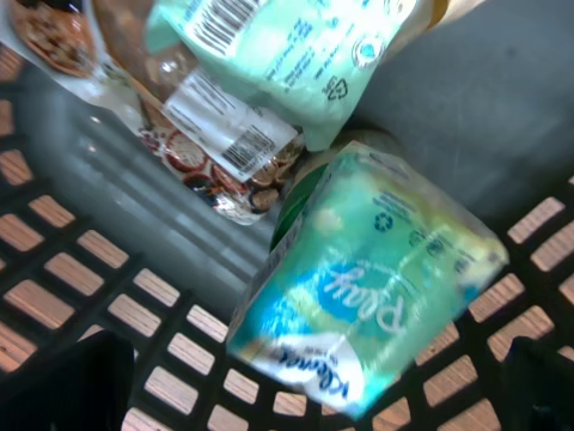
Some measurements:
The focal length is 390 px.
If I wanted my jaws lined up with the teal packet at <385, 259>, how far would I slide sideways? Measure in cm.
About 2.0 centimeters right, I think.

Along the approach direction, how far is the basket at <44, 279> past the fingertips? Measure in cm.
That'd be 7.7 centimeters.

Estimate how far the basket sits to the left or right of the gripper tips. Measure in cm.
Best guess: 12.4 centimeters left.

In the gripper's frame of reference, is the teal packet at <385, 259> up or down from the jaws' axis, and how much? Measure in cm.
Just 1.8 centimeters up.

What's the range from the camera to the teal packet at <385, 259>? Measure in cm.
Its depth is about 10.1 centimeters.

